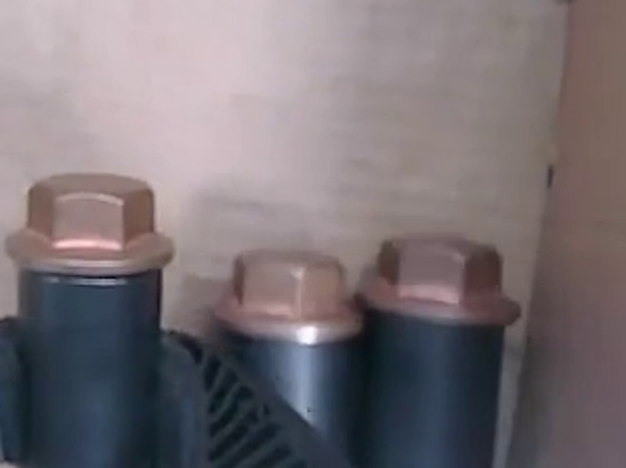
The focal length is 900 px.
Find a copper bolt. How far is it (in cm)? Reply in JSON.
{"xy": [425, 277], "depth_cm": 12.4}
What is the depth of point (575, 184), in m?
0.131
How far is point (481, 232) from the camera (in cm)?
13.8
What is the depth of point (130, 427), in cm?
11.7
